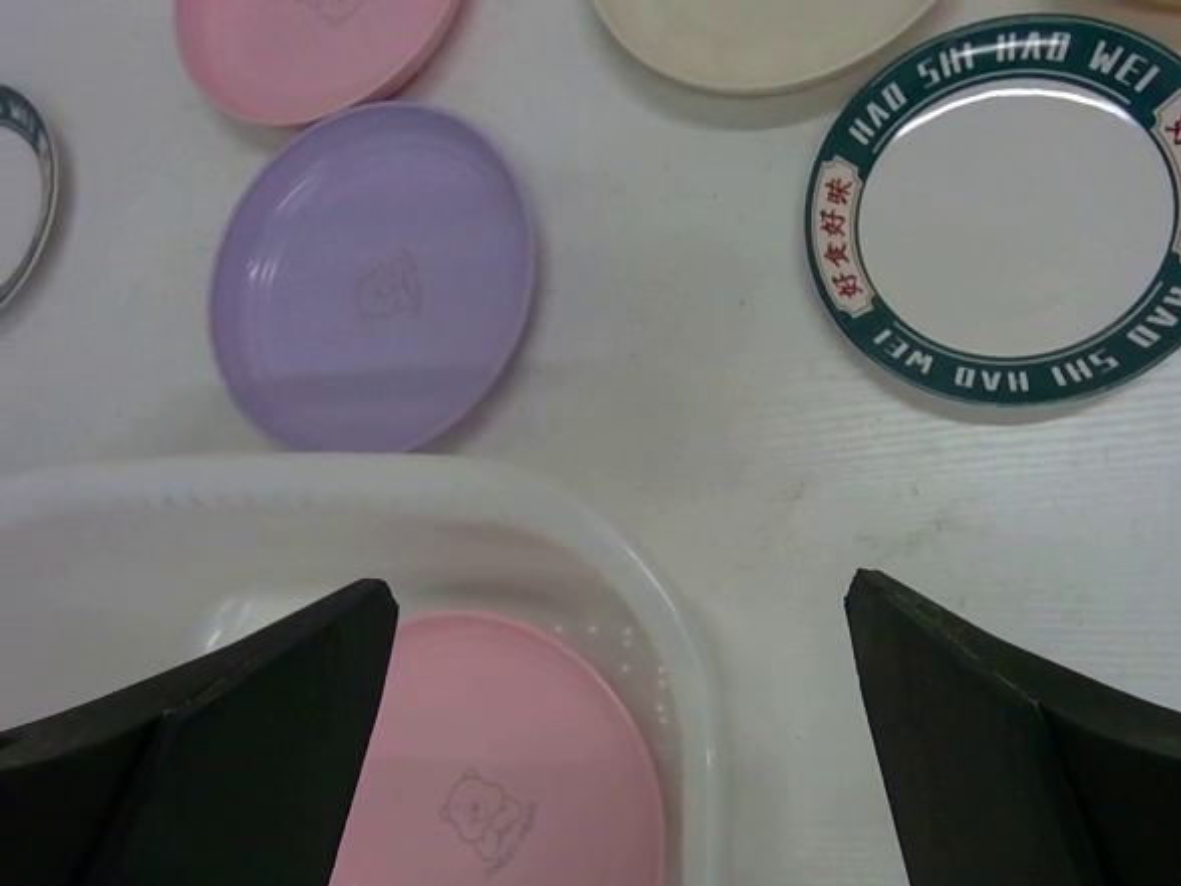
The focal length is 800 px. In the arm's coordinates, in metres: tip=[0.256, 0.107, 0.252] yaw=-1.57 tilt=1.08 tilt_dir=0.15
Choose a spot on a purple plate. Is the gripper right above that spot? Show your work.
Purple plate: pixel (372, 286)
Going straight down, the gripper lands at: (772, 616)
Offset right in the picture ≈ -0.214 m
Offset up in the picture ≈ 0.185 m
Picture right, in the arm's axes = (cos(yaw), sin(yaw)) = (cos(-1.57), sin(-1.57)) = (0.001, -1.000)
Picture up, in the arm's axes = (-sin(yaw), cos(yaw)) = (1.000, 0.001)
Move = offset right * picture right + offset up * picture up = -0.214 * (0.001, -1.000) + 0.185 * (1.000, 0.001) = (0.185, 0.214) m
New position = tip + move = (0.256, 0.107) + (0.185, 0.214) = (0.441, 0.321) m
Distance to move = sqrt(0.185^2 + 0.214^2) = 0.283 m
Lined up (within 0.02 m)? 0.283 >= 0.02, so no
